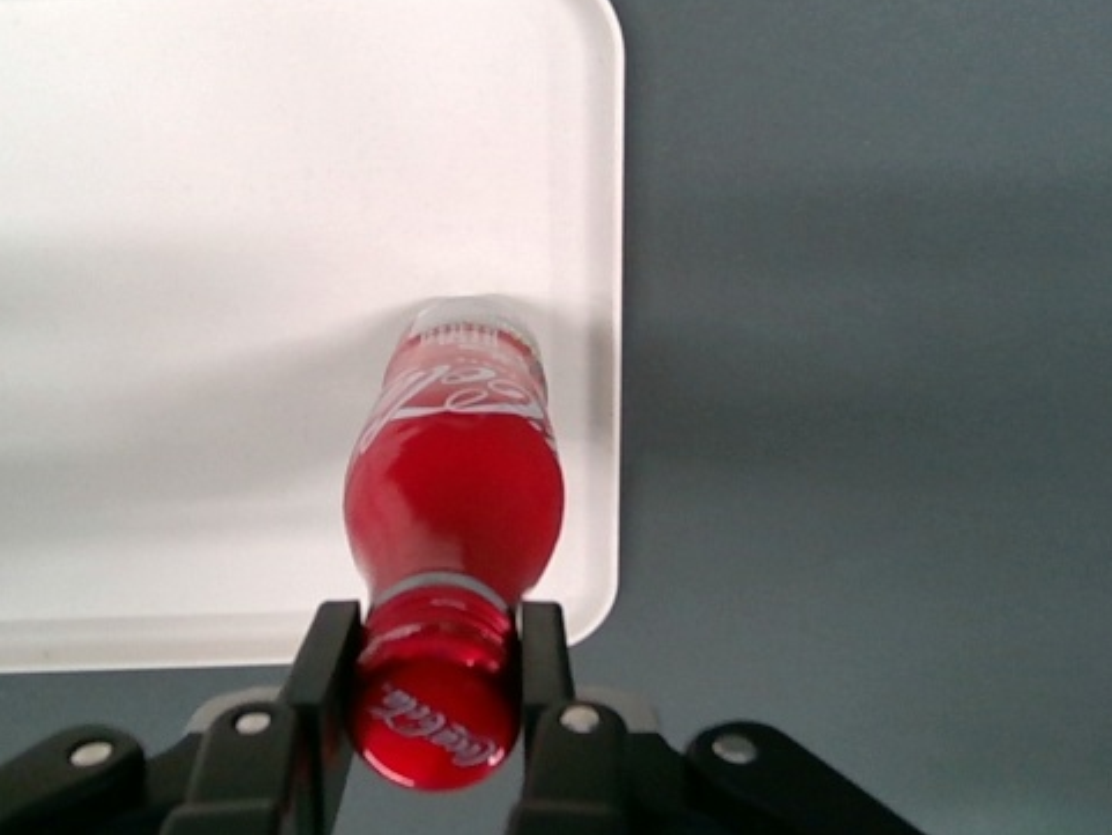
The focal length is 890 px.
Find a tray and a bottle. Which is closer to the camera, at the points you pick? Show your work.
Tray: pixel (91, 234), depth ~ 31.1 cm
Bottle: pixel (456, 493), depth ~ 18.9 cm
Depths: 18.9 < 31.1
Answer: bottle
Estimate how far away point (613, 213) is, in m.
0.313
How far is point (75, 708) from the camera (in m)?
0.382
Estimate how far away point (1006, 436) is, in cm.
35.0
